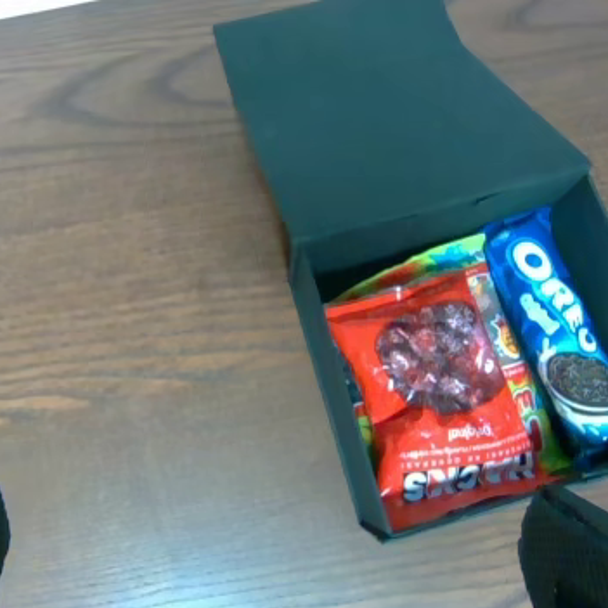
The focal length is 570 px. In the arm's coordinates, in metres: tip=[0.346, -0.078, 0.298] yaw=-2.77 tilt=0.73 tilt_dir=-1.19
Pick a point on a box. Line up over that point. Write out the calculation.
Box: at (406, 153)
Going straight down, the gripper lands at: (257, 481)
Offset right in the picture: about 0.101 m
Offset up in the picture: about 0.220 m
Picture right, in the arm's axes = (cos(yaw), sin(yaw)) = (cos(-2.77), sin(-2.77)) = (-0.932, -0.363)
Picture up, in the arm's axes = (-sin(yaw), cos(yaw)) = (0.363, -0.932)
Move = offset right * picture right + offset up * picture up = 0.101 * (-0.932, -0.363) + 0.220 * (0.363, -0.932) = (-0.014, -0.242) m
Target = tip + move = (0.346, -0.078) + (-0.014, -0.242) = (0.332, -0.320) m
Length of the move = sqrt((-0.014)^2 + (-0.242)^2) = 0.242 m
Already lined up (within 0.02 m)? 0.242 >= 0.02, so no
